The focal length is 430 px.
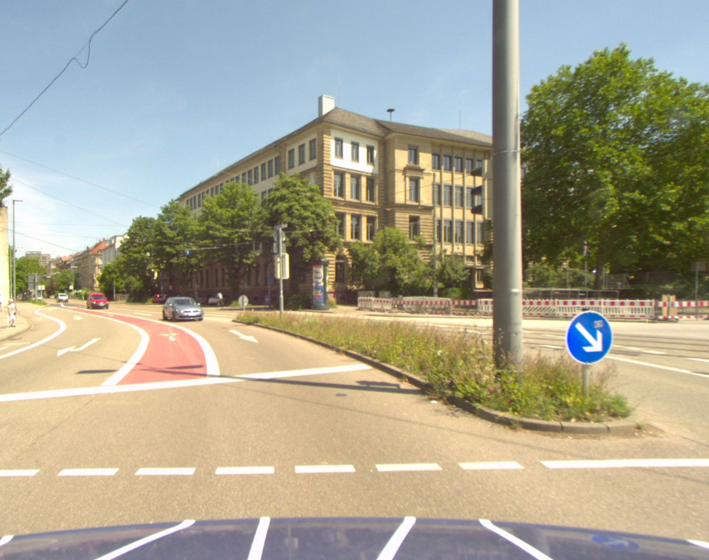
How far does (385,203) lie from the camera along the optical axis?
172ft

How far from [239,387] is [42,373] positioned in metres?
5.09

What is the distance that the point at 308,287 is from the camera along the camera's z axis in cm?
4777

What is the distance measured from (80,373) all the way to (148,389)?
2.84 metres

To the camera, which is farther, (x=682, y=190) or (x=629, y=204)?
(x=682, y=190)

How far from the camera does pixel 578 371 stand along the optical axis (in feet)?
17.7

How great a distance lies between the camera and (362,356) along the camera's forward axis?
31.6 ft

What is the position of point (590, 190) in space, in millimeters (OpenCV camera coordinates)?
(17770, -6899, 39044)

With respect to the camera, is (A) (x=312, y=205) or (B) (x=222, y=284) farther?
(B) (x=222, y=284)

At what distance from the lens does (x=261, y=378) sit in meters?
8.13

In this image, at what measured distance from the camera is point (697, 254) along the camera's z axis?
40.1 meters

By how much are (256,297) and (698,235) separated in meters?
42.7

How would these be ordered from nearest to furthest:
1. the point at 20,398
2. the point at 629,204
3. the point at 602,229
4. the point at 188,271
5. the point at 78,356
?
the point at 20,398
the point at 78,356
the point at 629,204
the point at 602,229
the point at 188,271

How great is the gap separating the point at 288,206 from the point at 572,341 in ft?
110

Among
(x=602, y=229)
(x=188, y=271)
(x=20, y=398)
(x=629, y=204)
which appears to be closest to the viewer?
(x=20, y=398)

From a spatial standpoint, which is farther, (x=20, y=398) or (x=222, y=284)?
(x=222, y=284)

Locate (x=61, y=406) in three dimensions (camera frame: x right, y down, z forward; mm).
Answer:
(-4634, 1985, 5884)

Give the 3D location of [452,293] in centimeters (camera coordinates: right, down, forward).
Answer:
(768, 120, 3893)

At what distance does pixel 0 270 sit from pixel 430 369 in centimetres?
6331

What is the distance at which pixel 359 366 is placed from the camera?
934cm

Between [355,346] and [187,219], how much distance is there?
5918cm

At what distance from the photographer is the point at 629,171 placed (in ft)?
117

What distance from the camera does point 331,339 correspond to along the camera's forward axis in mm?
11348
